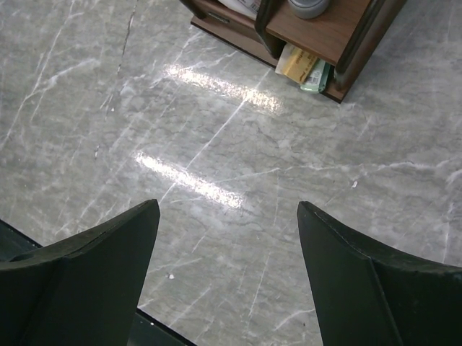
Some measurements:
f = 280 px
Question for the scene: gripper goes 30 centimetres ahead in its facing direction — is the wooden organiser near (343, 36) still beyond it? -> no
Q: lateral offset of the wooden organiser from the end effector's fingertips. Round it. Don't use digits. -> right nine centimetres
